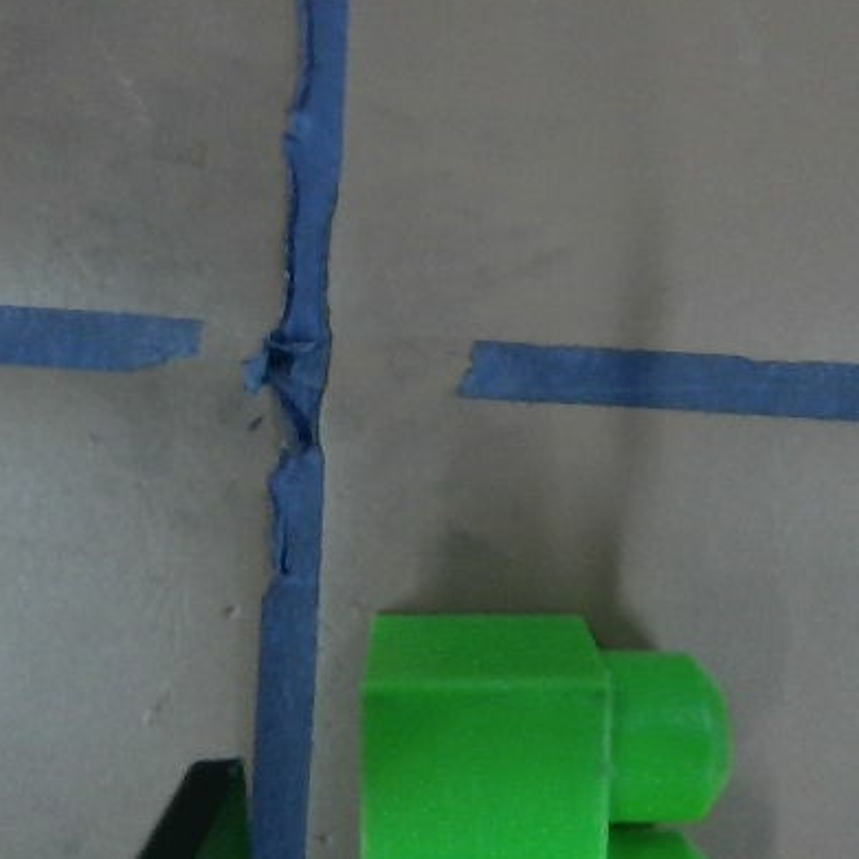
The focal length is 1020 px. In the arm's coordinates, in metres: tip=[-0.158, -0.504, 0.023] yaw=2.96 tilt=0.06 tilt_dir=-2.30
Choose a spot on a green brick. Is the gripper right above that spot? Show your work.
Green brick: pixel (504, 772)
Spot straight below the gripper: (551, 778)
Gap right in the image ≈ -0.008 m
Gap up in the image ≈ 0.004 m
Image right, in the arm's axes = (cos(yaw), sin(yaw)) = (cos(2.96), sin(2.96)) = (-0.984, 0.181)
Image up, in the arm's axes = (-sin(yaw), cos(yaw)) = (-0.181, -0.984)
Move = gap right × image right + gap up × image up = -0.008 × (-0.984, 0.181) + 0.004 × (-0.181, -0.984) = (0.007, -0.005) m
New position = tip + move = (-0.158, -0.504) + (0.007, -0.005) = (-0.151, -0.509) m
Distance to move = √(0.007² + (-0.005)²) = 0.009 m
Lined up (within 0.02 m)? 0.009 < 0.02, so yes
